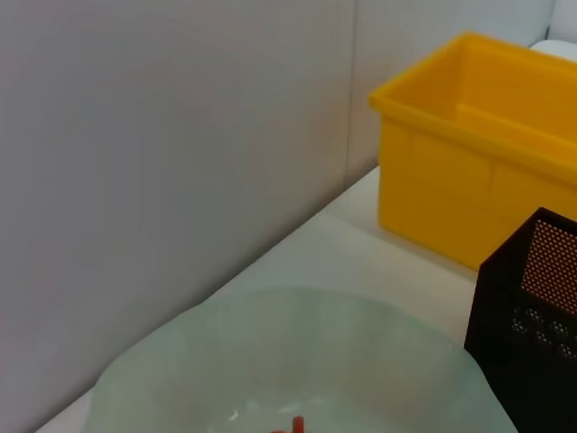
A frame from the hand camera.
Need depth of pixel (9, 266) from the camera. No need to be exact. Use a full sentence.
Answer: Seen from the camera, pixel (9, 266) lies at a depth of 40 cm.
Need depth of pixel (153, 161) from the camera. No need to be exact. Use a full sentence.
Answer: Seen from the camera, pixel (153, 161) lies at a depth of 45 cm.
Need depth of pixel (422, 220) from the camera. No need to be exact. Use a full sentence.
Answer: Seen from the camera, pixel (422, 220) lies at a depth of 56 cm.
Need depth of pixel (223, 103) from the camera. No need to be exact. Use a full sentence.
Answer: Seen from the camera, pixel (223, 103) lies at a depth of 48 cm.
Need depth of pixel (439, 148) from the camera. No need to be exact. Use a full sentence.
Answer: Seen from the camera, pixel (439, 148) lies at a depth of 51 cm.
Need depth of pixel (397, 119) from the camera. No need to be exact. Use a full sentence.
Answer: Seen from the camera, pixel (397, 119) lies at a depth of 52 cm.
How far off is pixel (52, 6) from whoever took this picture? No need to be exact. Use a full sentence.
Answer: Pixel (52, 6) lies at roughly 36 cm from the camera.
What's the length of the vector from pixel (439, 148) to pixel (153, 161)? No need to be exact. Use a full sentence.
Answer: Measured in 3D, the distance from pixel (439, 148) to pixel (153, 161) is 19 cm.
